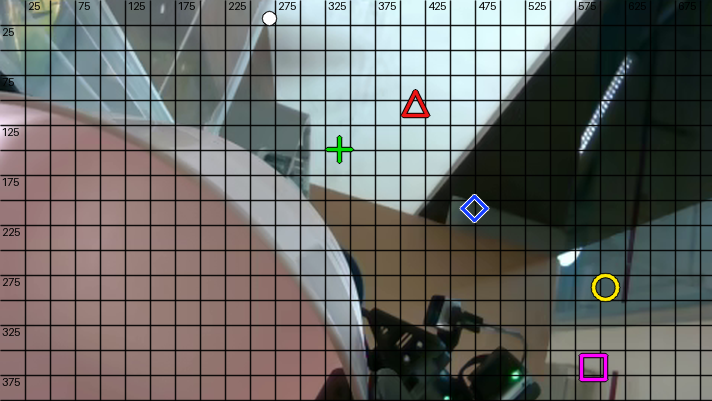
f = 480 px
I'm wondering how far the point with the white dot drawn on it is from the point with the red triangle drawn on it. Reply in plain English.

They're about 0.26 m apart.

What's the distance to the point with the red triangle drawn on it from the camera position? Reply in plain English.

Its depth is about 0.78 m.

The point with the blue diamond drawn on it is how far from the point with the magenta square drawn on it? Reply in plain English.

Roughly 1.74 m.

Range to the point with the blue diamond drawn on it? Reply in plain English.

Looks like 1.30 m.

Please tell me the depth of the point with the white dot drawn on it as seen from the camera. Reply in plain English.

0.68 m.

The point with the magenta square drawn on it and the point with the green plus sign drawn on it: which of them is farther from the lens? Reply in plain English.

The point with the magenta square drawn on it sits farther back.

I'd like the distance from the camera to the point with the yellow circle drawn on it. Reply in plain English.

The depth is 2.31 m.

